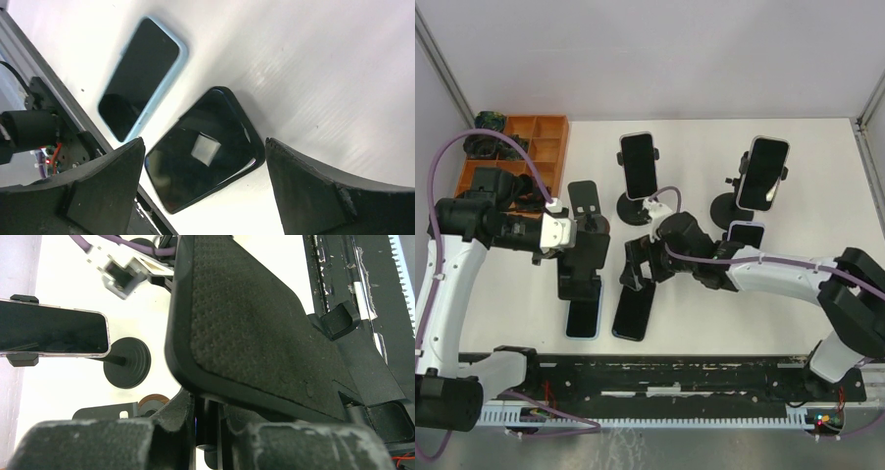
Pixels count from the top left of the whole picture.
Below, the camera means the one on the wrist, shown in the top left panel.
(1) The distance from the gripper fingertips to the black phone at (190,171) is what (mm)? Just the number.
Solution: 80
